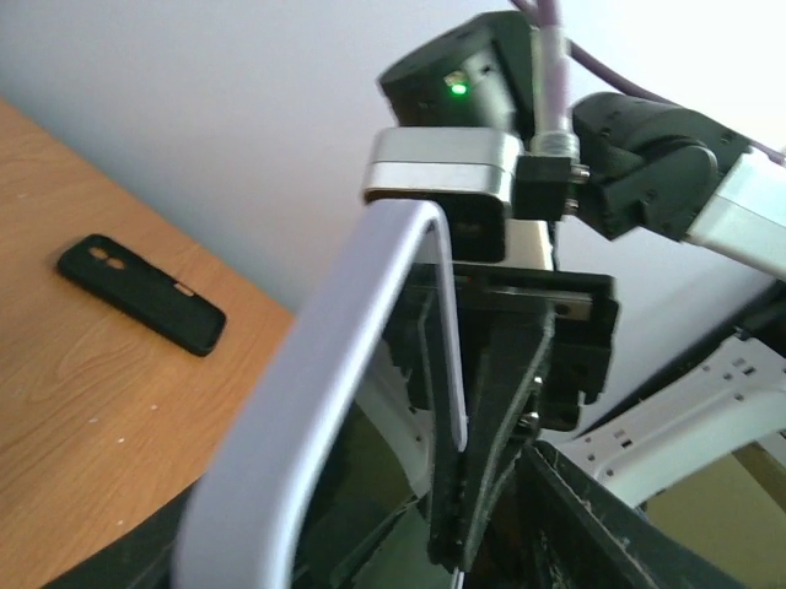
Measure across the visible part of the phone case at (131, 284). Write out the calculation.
Physical size ≈ 15.0 cm
Endpoints: (71, 248), (218, 336)
Size in pixels = √((218 - 71)² + (336 - 248)²) = 171 px
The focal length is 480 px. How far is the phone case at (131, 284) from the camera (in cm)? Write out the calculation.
Distance = focal length × physical size / size in pixels = 480 × 15.0 / 171 = 42.1 cm
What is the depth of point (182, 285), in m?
0.495
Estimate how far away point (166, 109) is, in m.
0.587
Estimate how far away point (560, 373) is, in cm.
18.4
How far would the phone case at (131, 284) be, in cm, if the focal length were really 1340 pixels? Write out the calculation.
Distance = focal length × physical size / size in pixels = 1340 × 15.0 / 171 = 117.5 cm
